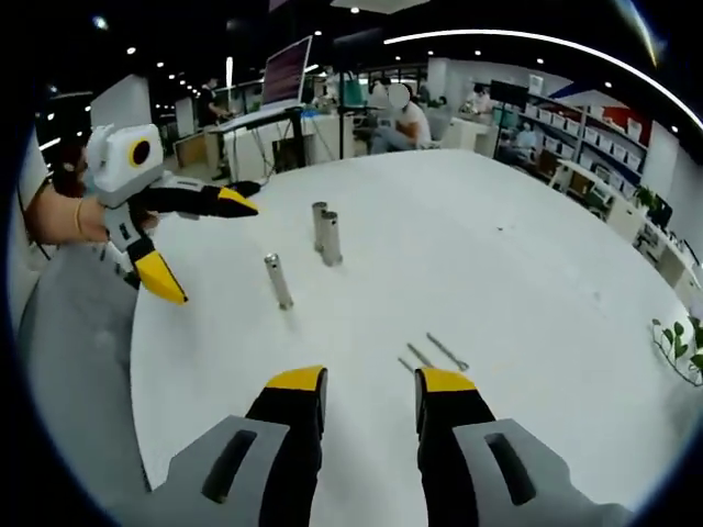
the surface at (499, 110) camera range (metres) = 2.757
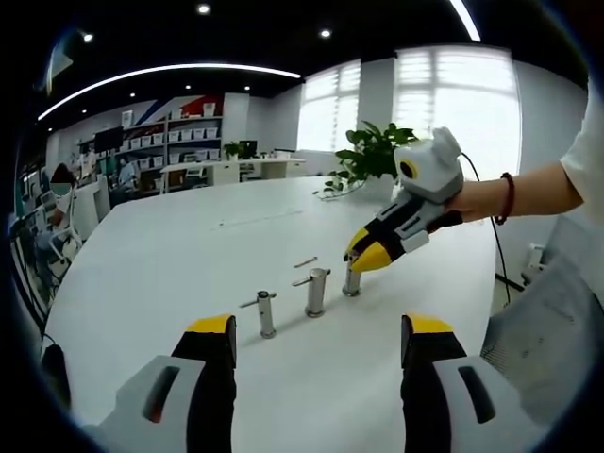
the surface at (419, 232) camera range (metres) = 0.197
